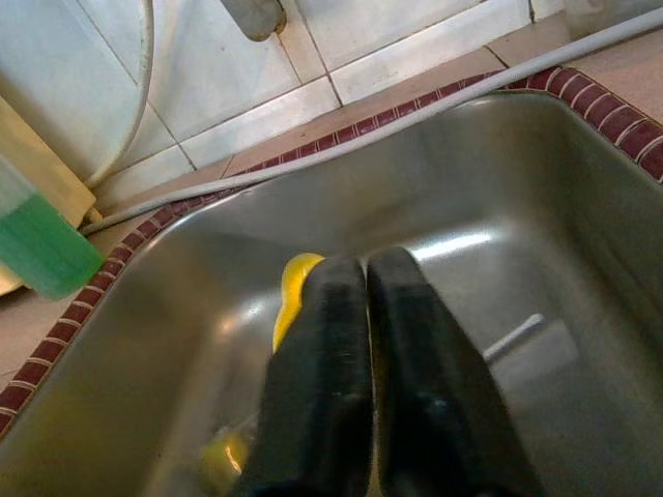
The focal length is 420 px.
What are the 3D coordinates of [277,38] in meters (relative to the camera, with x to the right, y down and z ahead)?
(-0.051, -0.201, 0.405)

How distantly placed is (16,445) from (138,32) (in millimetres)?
369

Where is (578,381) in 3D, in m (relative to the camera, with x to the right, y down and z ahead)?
(0.165, 0.092, 0.274)

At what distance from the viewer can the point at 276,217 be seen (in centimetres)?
41.6

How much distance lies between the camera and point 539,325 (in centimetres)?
31.9

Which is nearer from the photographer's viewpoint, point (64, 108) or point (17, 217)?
point (17, 217)

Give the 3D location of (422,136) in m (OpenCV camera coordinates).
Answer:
(0.078, -0.091, 0.352)

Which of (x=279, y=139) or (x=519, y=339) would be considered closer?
(x=519, y=339)

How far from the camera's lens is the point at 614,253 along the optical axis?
25.0cm

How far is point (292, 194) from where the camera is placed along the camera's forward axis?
399mm

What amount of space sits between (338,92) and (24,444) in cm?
39.1

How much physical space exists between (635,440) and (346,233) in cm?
27.3

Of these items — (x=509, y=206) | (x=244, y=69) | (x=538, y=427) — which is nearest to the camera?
(x=538, y=427)

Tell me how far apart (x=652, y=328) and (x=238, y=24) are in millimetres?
355

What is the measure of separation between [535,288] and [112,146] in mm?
474

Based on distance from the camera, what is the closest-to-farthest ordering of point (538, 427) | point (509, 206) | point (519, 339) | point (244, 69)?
point (538, 427) < point (519, 339) < point (509, 206) < point (244, 69)

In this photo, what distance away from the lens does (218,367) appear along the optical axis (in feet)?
1.414

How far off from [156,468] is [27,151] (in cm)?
33.8

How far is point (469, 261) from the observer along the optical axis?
399mm

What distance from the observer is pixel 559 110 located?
271 mm

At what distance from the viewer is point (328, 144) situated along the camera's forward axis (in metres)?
0.382

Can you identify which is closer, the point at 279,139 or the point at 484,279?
the point at 484,279

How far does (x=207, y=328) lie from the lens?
447mm
